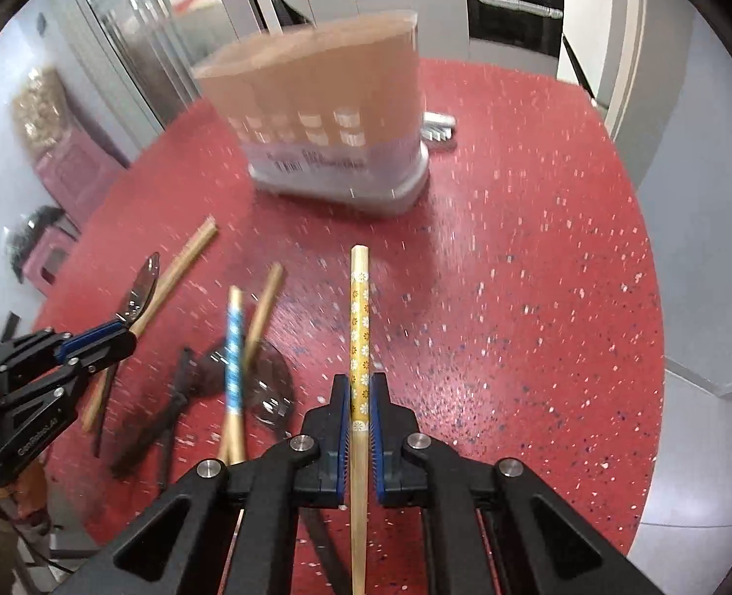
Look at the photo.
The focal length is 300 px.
What's the distance to the spot at pixel (302, 381) from the camera position, in cm? 16.6 cm.
What's the distance to the spot at pixel (329, 457) from the camera position, in cm? 7.1 cm.
What's the distance to the spot at pixel (491, 94) from the camera position, in cm? 29.0 cm.
What's the distance to the spot at pixel (539, 97) from the camera position, in cm? 27.9 cm.
What's the distance to the spot at pixel (450, 200) from the camera position, in cm? 21.1 cm.
What's the distance to the spot at pixel (477, 363) from the camera position, in cm? 15.4 cm.
Can you tell how far the spot at pixel (556, 335) is from the camera, in cm? 15.1 cm.
Please determine how far apart the spot at pixel (329, 457) and the spot at pixel (556, 335) are. I need it in cm. 14.7 cm.
